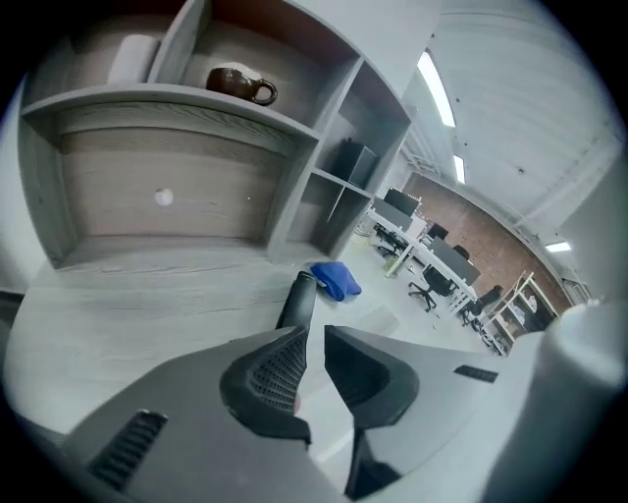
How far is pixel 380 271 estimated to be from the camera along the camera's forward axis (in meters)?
2.50

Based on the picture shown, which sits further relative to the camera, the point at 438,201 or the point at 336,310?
the point at 438,201

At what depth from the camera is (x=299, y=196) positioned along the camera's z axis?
327 mm

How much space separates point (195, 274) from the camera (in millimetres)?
278

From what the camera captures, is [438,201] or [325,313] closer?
[325,313]

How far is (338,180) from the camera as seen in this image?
0.34 metres

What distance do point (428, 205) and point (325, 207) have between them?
4815mm

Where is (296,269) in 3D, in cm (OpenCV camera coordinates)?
(-5.4, 5.3, 44.9)

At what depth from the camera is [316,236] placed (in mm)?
622

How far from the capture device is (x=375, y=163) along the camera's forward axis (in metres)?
0.42

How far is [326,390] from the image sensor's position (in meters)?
0.20

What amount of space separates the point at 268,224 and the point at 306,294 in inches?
10.50

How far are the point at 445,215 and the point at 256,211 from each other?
4979 mm

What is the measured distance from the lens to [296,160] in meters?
0.32

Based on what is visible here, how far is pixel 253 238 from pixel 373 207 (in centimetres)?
266.2

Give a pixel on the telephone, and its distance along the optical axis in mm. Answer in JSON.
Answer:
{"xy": [296, 300], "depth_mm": 283}

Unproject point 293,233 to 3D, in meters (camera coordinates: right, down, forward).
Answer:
(-0.078, -0.072, 0.553)

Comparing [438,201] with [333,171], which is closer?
[333,171]
